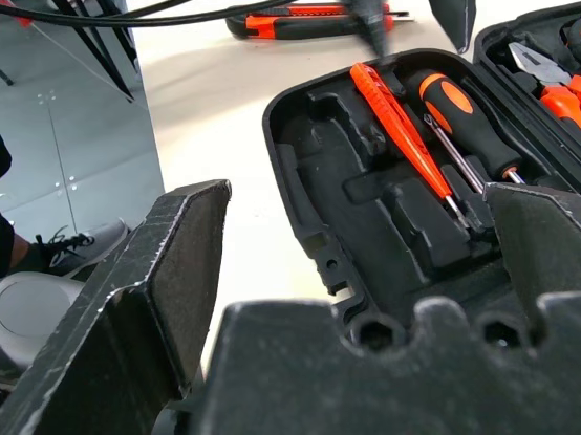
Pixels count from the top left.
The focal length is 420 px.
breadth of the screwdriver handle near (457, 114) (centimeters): 2.2
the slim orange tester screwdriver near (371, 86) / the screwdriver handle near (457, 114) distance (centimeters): 5.3
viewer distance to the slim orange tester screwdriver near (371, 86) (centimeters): 24.8
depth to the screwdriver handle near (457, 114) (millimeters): 243
